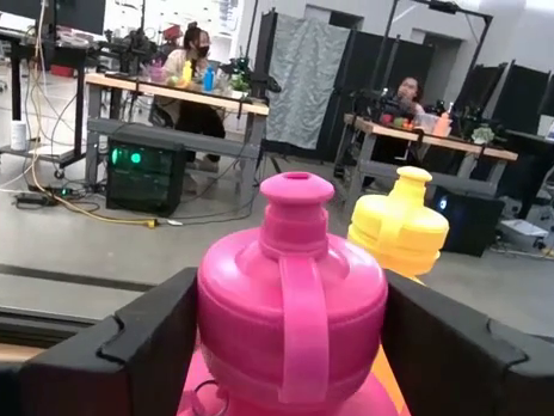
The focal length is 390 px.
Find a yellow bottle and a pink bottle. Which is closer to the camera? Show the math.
Yellow bottle: at (400, 227), depth: about 18.5 cm
Pink bottle: at (293, 298), depth: about 7.9 cm
Compare the depths: 7.9 < 18.5
Answer: pink bottle
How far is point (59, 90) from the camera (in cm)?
349.9
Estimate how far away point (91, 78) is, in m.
2.592
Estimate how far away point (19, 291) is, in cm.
172.1
